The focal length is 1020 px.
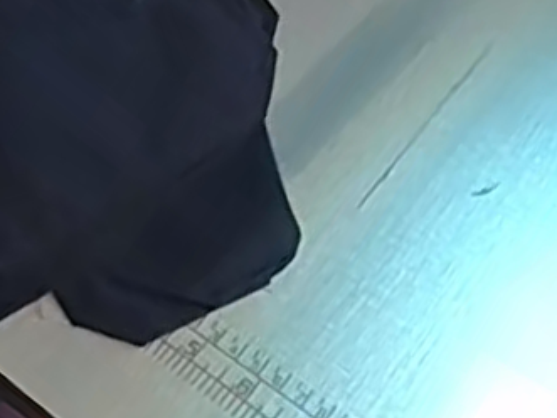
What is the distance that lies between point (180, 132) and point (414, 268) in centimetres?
10.8

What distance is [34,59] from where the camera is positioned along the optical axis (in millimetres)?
407

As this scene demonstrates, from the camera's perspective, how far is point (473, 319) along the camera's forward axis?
0.397 m

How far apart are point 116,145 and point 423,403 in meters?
0.153

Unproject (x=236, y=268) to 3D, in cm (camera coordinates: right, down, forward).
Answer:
(-1.6, 2.3, 39.7)

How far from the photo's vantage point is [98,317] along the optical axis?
0.385 m

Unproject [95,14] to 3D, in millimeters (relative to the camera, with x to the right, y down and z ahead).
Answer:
(-77, -82, 427)

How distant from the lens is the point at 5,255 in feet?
1.254

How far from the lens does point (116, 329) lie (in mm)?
384

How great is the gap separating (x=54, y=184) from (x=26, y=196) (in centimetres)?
1.2

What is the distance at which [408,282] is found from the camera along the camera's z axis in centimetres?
40.4

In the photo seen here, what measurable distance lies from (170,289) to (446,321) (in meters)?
0.106

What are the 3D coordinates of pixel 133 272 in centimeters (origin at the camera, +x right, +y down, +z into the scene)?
(-5.6, 2.4, 39.0)

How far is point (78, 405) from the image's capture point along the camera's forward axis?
0.376 meters

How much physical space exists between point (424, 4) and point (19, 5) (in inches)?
7.37

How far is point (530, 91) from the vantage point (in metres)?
0.455

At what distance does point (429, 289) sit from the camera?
0.403 meters

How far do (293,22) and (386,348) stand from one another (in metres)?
0.159

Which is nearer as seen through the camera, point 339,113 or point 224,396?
point 224,396

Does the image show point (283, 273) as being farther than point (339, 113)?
No
